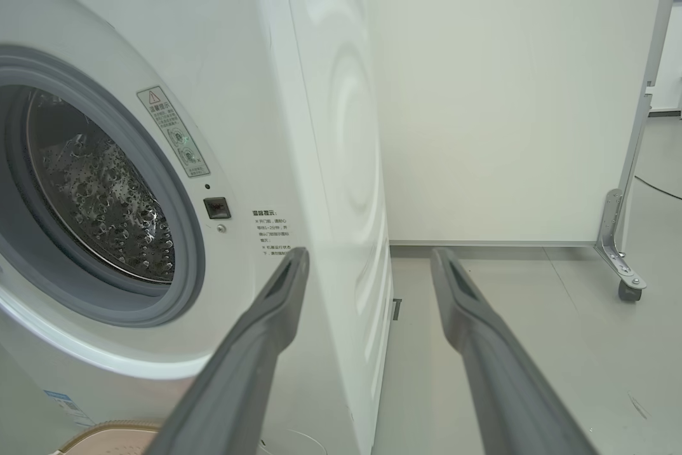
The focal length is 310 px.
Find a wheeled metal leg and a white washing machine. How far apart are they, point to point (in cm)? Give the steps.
Wheeled metal leg: at (632, 285), depth ≈ 72.2 cm
White washing machine: at (167, 150), depth ≈ 27.9 cm
Difference across the image ≈ 85.4 cm
Depth difference = 72.2 − 27.9 = 44.3 cm
Distance = √(difference across the image² + depth difference²) = √(85.4² + 44.3²) = 96.2 cm
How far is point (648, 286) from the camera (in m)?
0.785
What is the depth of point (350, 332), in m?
0.395
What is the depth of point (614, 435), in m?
0.501
